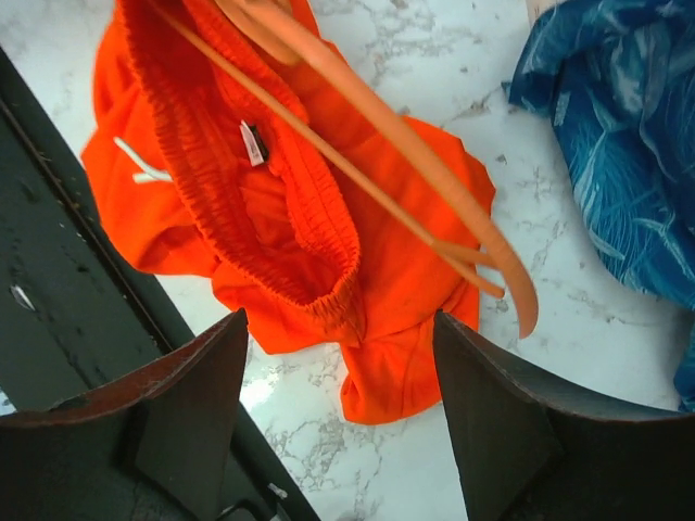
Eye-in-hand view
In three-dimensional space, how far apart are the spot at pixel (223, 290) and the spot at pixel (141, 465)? 26.3 centimeters.
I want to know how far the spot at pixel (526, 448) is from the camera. 7.1 centimeters.
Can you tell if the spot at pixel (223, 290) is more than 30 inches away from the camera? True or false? False.
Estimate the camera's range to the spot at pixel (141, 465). 6.9 centimeters.
